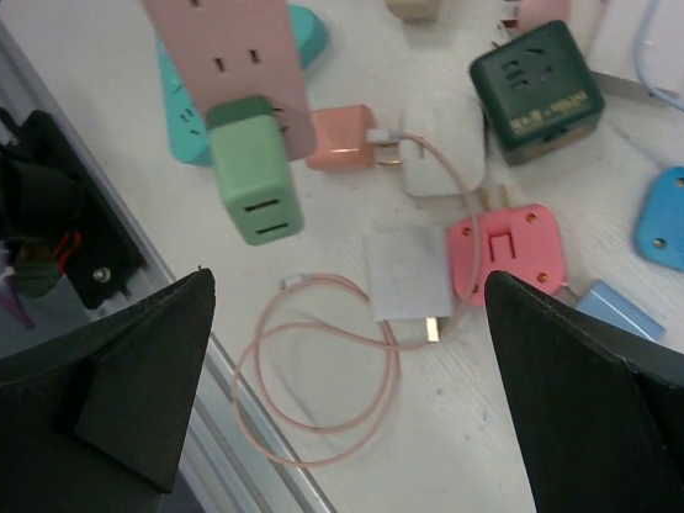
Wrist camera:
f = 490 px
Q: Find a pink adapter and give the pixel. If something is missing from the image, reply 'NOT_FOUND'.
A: column 505, row 252
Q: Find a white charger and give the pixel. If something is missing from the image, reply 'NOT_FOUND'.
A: column 408, row 273
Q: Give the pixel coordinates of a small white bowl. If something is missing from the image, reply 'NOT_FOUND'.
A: NOT_FOUND
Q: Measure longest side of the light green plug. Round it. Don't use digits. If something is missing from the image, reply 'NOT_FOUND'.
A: five centimetres
